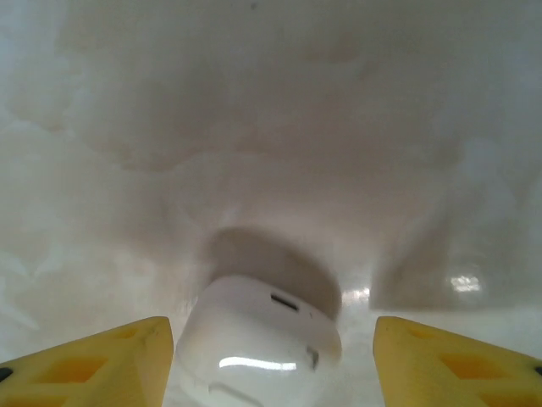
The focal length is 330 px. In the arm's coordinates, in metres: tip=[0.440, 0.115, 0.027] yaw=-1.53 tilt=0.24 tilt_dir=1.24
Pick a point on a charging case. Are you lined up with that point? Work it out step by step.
Charging case: at (254, 343)
Spot straight below the gripper: (273, 333)
Offset right in the picture: about -0.004 m
Offset up in the picture: about 0.001 m
Picture right, in the arm's axes = (cos(yaw), sin(yaw)) = (cos(-1.53), sin(-1.53)) = (0.041, -0.999)
Picture up, in the arm's axes = (-sin(yaw), cos(yaw)) = (0.999, 0.041)
Move = offset right * picture right + offset up * picture up = -0.004 * (0.041, -0.999) + 0.001 * (0.999, 0.041) = (0.001, 0.004) m
New position = tip + move = (0.440, 0.115) + (0.001, 0.004) = (0.441, 0.119) m
Length of the move = sqrt(0.001^2 + 0.004^2) = 0.004 m
Lined up (within 0.02 m)? 0.004 < 0.02, so yes
